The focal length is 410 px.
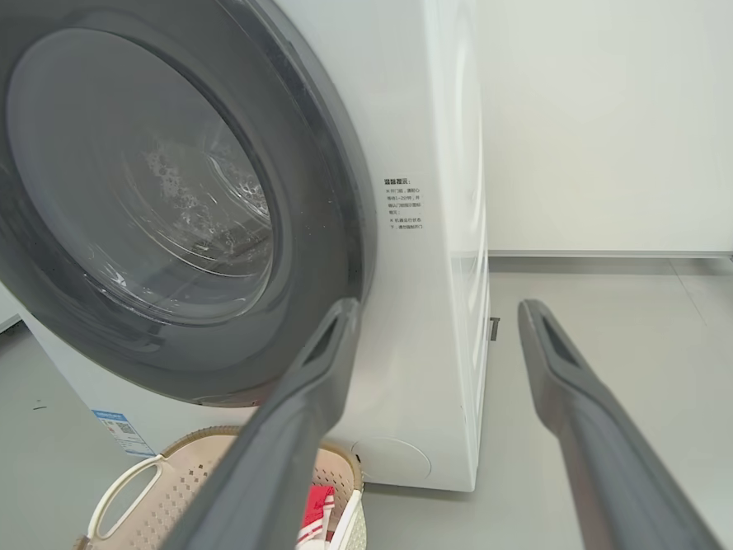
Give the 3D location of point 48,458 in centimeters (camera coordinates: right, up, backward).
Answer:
(-56.8, -32.8, -76.1)

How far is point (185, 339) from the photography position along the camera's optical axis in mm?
474

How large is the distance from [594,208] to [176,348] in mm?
844

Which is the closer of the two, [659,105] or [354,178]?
[354,178]

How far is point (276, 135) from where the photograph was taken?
32.0cm

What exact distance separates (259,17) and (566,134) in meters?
0.722

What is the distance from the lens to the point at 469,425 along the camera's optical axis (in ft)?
1.527

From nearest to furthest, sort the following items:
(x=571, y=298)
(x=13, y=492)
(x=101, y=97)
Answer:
1. (x=101, y=97)
2. (x=13, y=492)
3. (x=571, y=298)

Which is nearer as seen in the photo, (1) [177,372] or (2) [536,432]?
(1) [177,372]

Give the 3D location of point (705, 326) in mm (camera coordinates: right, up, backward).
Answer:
(674, -99, -710)

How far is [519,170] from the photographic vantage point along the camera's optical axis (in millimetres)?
877

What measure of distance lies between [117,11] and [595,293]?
92.9cm

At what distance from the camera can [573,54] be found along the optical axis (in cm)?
74.8

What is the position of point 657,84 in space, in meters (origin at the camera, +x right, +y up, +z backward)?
(0.549, 0.365, -0.716)

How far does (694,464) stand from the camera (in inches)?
18.91

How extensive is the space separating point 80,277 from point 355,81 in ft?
1.325

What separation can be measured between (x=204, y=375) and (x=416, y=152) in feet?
1.090

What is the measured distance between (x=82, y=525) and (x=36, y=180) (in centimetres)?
49.8

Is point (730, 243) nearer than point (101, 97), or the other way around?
point (101, 97)

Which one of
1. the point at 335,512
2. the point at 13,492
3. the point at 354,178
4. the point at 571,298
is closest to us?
the point at 354,178

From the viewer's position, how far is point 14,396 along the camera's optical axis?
0.958m

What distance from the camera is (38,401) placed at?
921 millimetres

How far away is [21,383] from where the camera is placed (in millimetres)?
993
